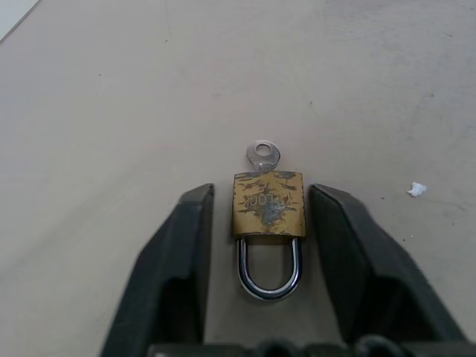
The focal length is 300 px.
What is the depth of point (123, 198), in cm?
10.8
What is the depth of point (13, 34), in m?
0.169
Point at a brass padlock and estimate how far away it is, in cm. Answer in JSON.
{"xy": [268, 204], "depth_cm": 9.7}
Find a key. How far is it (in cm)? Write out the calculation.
Pixel: (262, 156)
Endpoints: (251, 163), (277, 147)
Size in the image = √((277 − 251)² + (163 − 147)²) = 31 px
True size ≈ 1.2 cm
Distance = focal length × true size ÷ size in the image = 300 × 1.2 ÷ 31 = 11.6 cm
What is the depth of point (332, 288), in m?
0.081
